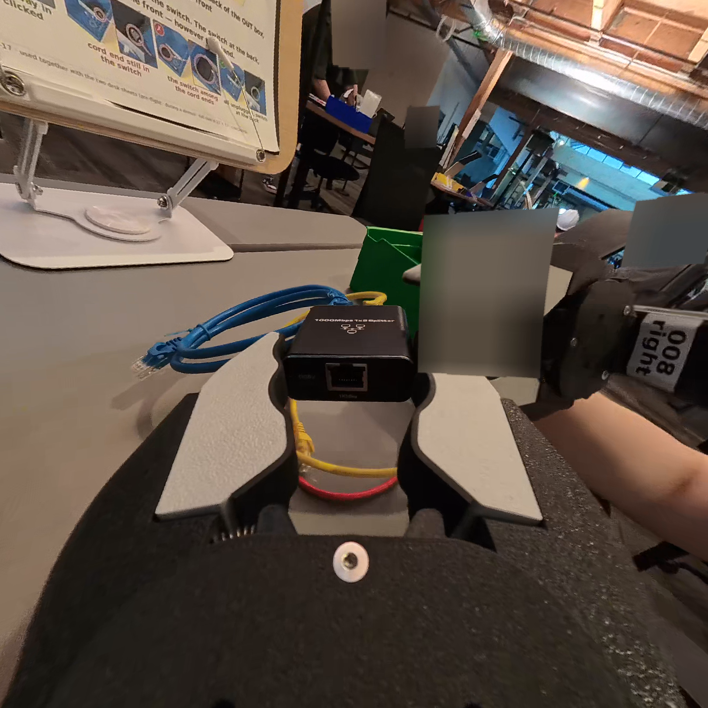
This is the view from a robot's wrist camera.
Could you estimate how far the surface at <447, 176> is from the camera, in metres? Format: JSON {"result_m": 4.312}
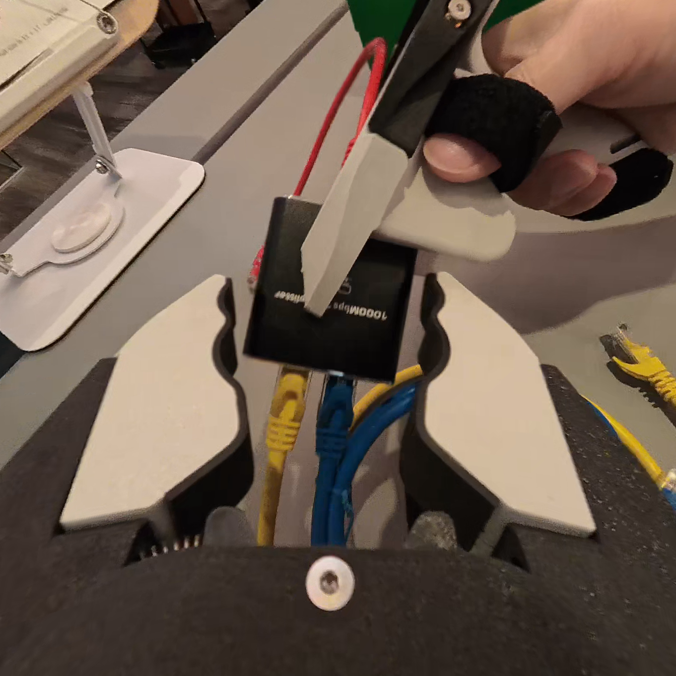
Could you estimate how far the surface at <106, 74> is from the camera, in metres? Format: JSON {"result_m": 2.514}
